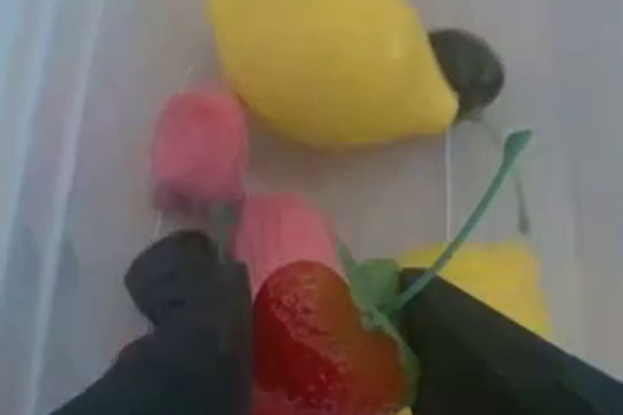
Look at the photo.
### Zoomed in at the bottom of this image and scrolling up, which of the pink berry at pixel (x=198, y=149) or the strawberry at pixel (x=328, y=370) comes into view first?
The strawberry.

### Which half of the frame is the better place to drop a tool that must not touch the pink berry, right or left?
Right.

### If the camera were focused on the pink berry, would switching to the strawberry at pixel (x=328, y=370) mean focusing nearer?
Yes.

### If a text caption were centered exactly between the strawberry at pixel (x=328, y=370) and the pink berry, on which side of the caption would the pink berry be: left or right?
Left.

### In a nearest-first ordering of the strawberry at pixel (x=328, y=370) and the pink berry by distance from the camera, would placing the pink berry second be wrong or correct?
Correct.

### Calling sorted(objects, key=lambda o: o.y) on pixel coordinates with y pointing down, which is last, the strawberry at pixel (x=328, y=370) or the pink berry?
The strawberry.

